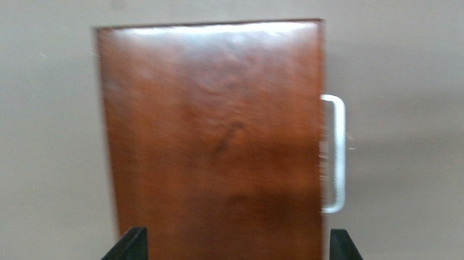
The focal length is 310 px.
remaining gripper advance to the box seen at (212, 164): 202 mm
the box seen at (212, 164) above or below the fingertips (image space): above
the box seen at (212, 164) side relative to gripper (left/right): left
